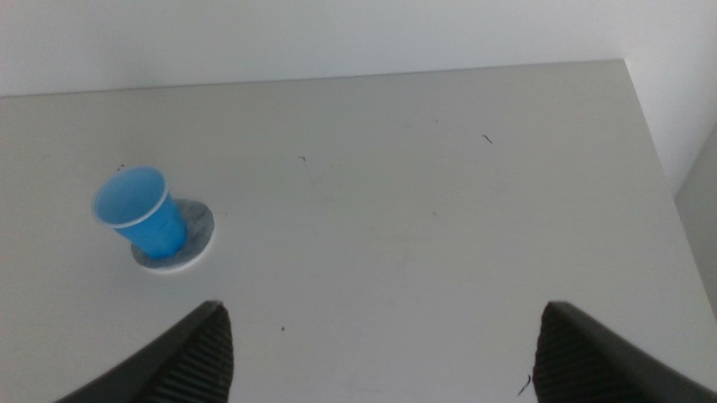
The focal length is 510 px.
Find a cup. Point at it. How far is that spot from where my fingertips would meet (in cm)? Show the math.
Where the fingertips would meet: at (386, 335), depth ~ 11.9 cm
Cup: at (132, 206), depth ~ 45.7 cm
Ahead = object depth - fingertip depth = 45.7 - 11.9 = 33.8 cm
Right of the fingertips ~ -20.9 cm
Down from the fingertips ~ -2.6 cm
Distance = sqrt(ahead**2 + right**2 + down**2) = sqrt(33.8**2 + (-20.9)**2 + (-2.6)**2) = 39.8 cm
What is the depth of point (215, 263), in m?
0.52
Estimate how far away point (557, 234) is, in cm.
48.8
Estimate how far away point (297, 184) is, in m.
0.57
